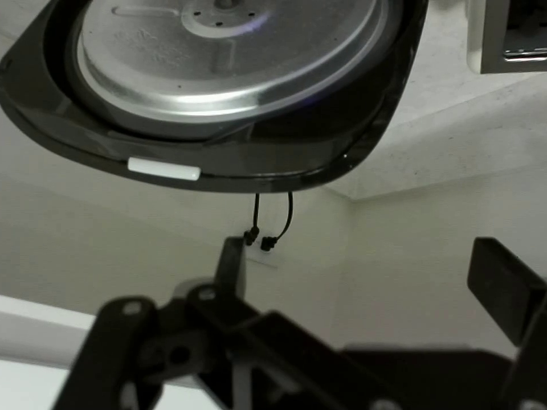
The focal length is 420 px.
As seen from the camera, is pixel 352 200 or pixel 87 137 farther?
pixel 352 200

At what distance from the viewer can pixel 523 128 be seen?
65.8 centimetres

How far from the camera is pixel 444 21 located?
58.4 centimetres

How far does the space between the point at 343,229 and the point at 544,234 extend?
0.419 m

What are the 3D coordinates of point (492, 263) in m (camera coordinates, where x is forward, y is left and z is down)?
(0.142, -0.075, 0.020)

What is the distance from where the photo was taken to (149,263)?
68.2cm

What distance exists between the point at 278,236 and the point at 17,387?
559 mm

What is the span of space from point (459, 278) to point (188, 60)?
1.944 ft

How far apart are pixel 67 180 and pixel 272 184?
20.69 inches

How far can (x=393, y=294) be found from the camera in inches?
30.27

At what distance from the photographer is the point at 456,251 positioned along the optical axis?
27.15 inches

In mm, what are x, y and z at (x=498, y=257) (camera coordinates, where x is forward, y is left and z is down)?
(139, -75, 17)

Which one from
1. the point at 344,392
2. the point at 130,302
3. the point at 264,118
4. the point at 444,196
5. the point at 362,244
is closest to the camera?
the point at 344,392

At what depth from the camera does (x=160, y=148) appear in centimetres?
20.6

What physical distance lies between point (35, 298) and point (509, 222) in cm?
69.5

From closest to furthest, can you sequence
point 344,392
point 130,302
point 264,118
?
point 344,392 → point 130,302 → point 264,118

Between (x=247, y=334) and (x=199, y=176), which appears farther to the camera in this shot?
(x=199, y=176)

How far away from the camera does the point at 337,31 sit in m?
0.218

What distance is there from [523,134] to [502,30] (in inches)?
13.86

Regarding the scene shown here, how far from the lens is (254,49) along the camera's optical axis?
226 millimetres

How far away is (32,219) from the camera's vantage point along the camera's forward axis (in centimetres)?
59.9

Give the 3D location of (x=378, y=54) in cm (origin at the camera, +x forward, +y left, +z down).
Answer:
(21.3, -5.4, -7.7)
